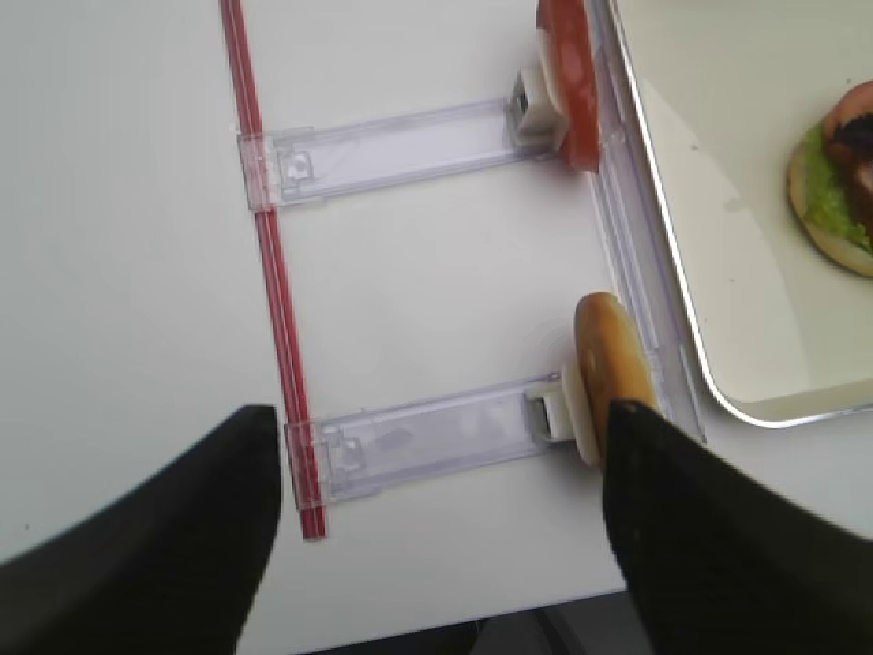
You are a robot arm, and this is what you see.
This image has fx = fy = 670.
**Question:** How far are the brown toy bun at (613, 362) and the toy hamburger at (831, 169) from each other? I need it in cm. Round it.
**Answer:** about 16 cm

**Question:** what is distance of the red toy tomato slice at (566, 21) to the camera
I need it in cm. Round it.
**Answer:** about 28 cm

